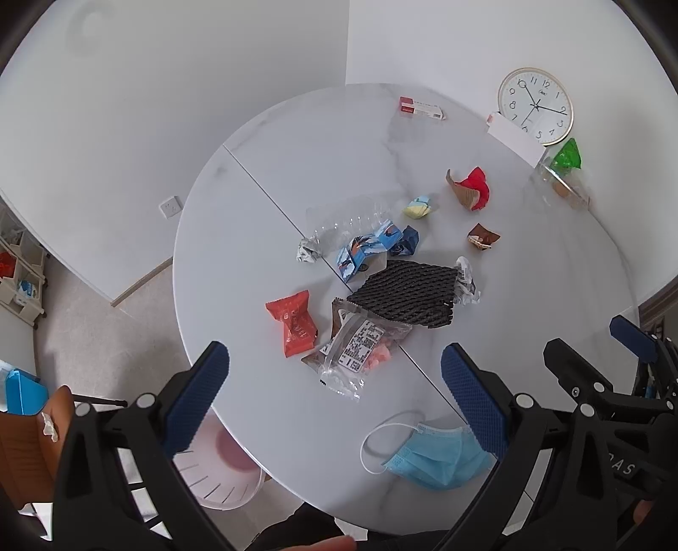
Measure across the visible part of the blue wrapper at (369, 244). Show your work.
Physical size ≈ 9.9 cm
Endpoints: (339, 269), (395, 225)
Size in pixels = √((395 − 339)² + (269 − 225)²) = 71 px
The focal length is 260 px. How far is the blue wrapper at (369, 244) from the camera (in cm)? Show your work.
Depth = focal length × physical size / size in pixels = 260 × 9.9 / 71 = 36.3 cm
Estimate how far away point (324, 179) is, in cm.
46.9
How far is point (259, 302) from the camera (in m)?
0.34
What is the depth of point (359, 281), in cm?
36.5
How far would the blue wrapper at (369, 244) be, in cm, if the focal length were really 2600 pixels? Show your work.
Depth = focal length × physical size / size in pixels = 2600 × 9.9 / 71 = 362.5 cm
